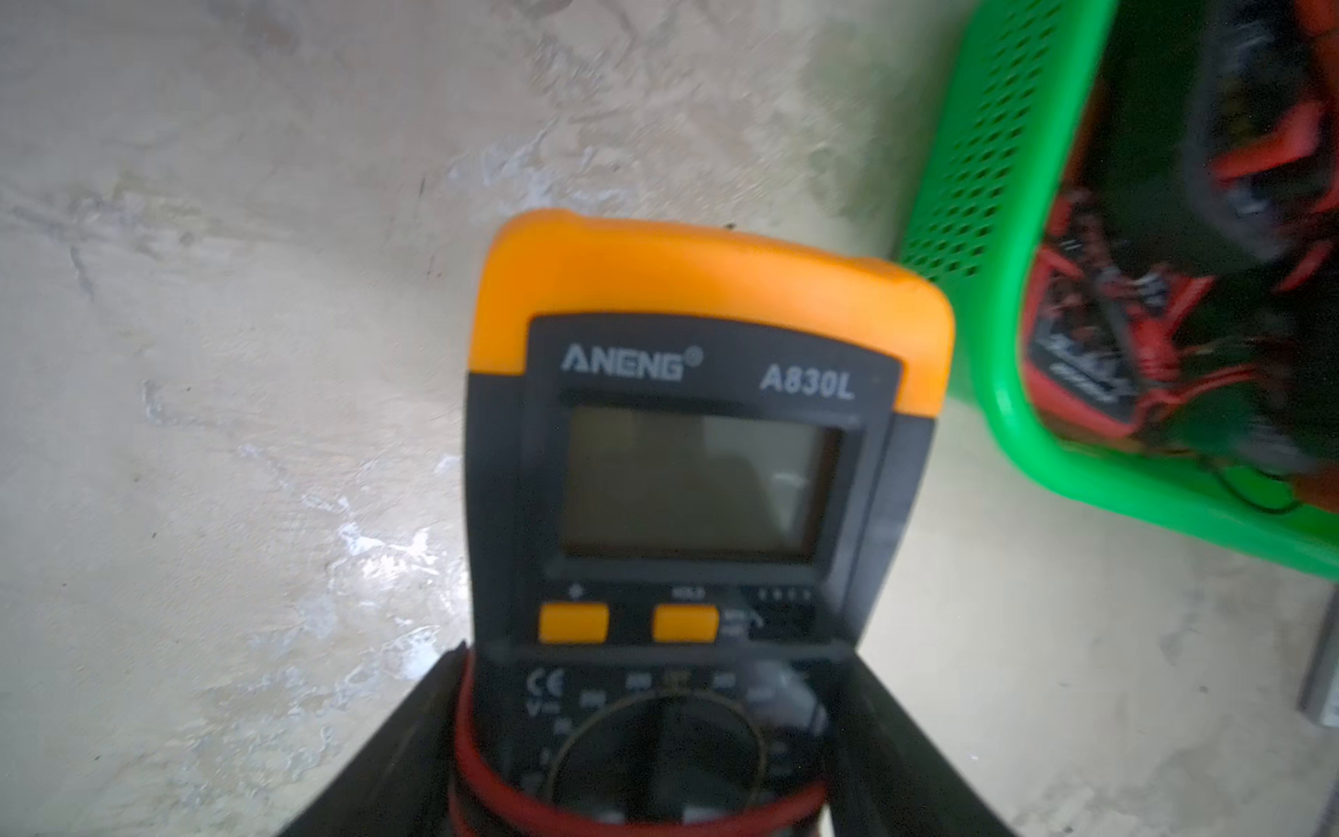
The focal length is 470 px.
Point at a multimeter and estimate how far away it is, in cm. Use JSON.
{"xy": [708, 379], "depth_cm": 6.1}
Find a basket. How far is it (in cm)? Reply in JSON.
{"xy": [1034, 44], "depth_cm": 17.6}
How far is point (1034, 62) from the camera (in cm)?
17.3
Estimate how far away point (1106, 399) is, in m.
0.189
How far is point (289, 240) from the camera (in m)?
0.180
